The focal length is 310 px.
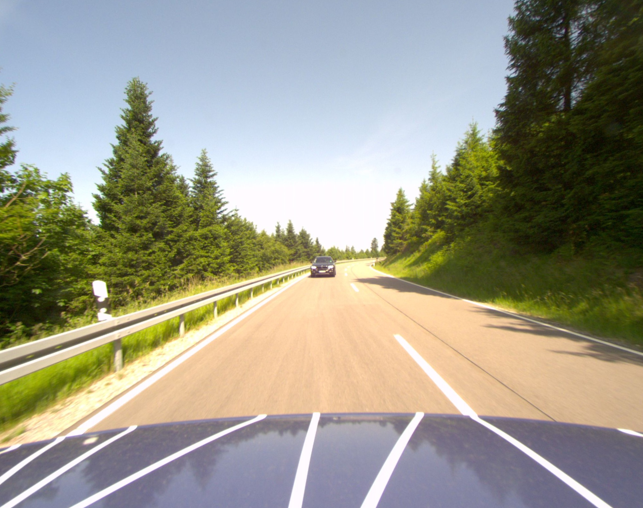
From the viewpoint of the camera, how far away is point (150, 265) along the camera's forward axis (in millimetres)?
17880

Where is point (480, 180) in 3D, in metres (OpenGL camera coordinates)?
(12.22, 5.63, -23.97)

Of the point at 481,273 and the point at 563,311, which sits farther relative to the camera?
the point at 481,273

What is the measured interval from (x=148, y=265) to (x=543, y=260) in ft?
63.8

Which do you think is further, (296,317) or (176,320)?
(296,317)

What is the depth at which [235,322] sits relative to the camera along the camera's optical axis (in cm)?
833

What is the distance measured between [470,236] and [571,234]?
38.4 ft

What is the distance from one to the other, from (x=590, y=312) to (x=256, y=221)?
36.0m

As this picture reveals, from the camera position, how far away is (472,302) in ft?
36.7

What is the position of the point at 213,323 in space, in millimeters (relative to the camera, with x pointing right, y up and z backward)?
(-2914, -1874, -8113)

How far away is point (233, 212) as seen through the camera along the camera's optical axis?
29.7 metres

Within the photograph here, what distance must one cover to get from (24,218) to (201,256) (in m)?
16.1

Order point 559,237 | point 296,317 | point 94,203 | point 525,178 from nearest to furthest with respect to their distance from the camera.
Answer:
point 296,317, point 559,237, point 525,178, point 94,203

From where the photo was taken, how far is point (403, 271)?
101 ft

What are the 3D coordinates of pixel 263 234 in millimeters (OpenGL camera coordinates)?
(-8490, 2702, -43735)

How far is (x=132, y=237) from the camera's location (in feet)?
55.0

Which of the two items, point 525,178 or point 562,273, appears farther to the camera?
point 525,178

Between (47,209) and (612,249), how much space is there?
17183 mm

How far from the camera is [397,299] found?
11.5 metres

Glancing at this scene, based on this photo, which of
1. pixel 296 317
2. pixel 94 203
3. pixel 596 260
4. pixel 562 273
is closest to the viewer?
pixel 296 317

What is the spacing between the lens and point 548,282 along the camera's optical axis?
11.0m

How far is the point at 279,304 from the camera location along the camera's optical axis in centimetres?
1125

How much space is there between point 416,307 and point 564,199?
6853mm
